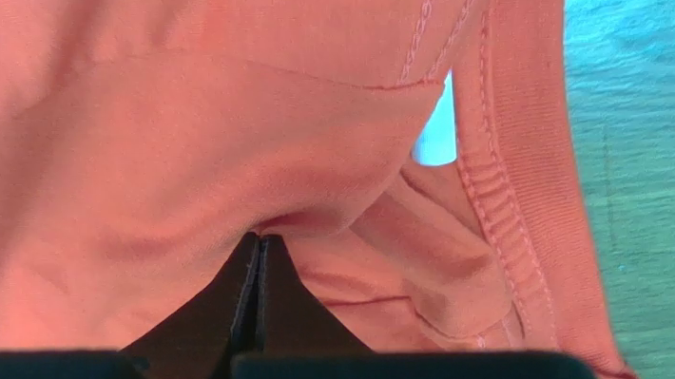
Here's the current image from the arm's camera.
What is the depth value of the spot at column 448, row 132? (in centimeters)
About 15.0 centimeters.
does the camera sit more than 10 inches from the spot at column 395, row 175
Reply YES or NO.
NO.
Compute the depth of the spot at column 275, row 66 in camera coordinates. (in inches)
About 5.5 inches.
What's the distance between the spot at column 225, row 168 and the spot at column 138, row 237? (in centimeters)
About 3.4 centimeters.
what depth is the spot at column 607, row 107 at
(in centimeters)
About 15.4 centimeters.
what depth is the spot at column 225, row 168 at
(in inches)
About 5.9 inches.
